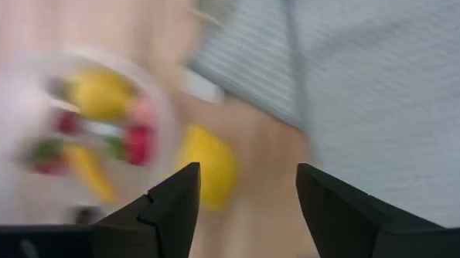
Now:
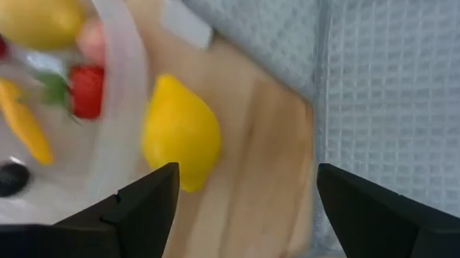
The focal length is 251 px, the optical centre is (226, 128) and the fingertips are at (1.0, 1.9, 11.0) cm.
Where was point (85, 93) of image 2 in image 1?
[138, 148]
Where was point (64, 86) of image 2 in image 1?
[124, 144]
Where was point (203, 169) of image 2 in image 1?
[225, 194]
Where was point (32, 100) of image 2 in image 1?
[100, 158]
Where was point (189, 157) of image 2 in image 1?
[213, 185]
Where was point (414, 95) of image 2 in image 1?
[379, 115]
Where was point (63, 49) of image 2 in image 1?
[122, 120]
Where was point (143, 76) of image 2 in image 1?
[176, 130]
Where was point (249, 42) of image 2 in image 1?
[251, 94]
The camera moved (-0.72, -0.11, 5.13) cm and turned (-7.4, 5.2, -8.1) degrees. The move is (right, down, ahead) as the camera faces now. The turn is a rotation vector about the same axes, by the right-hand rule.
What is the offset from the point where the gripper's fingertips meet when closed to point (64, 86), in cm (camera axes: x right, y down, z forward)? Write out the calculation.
In image 1: (124, 144)
Lens distortion: small
Without the rotation = (124, 144) rotated by (7.4, -5.2, 8.1) degrees = (97, 95)
Parallax in x = 97 - 64 = 33 px
Pixels from centre = 97 - 226 = -129 px
Depth = (focal length · move right - pixels from centre · move ahead) / parallax = (251 · (-0.72) - (-129) · 5.13) / 33 = (-180.72 - (-661.77)) / 33 = 481.05 / 33 = 14.6 cm
Right of the camera = (x - centre x) · depth / focal length = (64 - 226) · 14.6 / 251 = -9.4 cm
Down from the camera = (y - centre y) · depth / focal length = (86 - 128) · 14.6 / 251 = -2.4 cm
From the fingertips = (right, down, depth) - fingertips = (-9.4, -2.4, 14.6) - (1.0, 1.9, 11.0) = (-10.4, -4.3, 3.6) cm
Would closing now pinch that exact spot? no
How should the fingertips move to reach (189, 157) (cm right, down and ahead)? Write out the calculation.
In image 1: (213, 185)
Lens distortion: small
Without the rotation = (213, 185) rotated by (7.4, -5.2, 8.1) degrees = (185, 148)
Parallax in y = 148 - 157 = -9 px, too small to triangulate
Depth ≈ 12.5 cm
Right of the camera = (x - centre x) · depth / focal length = (189 - 226) · 12.5 / 251 = -1.8 cm
Down from the camera = (y - centre y) · depth / focal length = (157 - 128) · 12.5 / 251 = 1.4 cm
From the fingertips = (right, down, depth) - fingertips = (-1.8, 1.4, 12.5) - (1.0, 1.9, 11.0) = (-2.8, -0.5, 1.5) cm
Would closing now pinch that exact spot? no
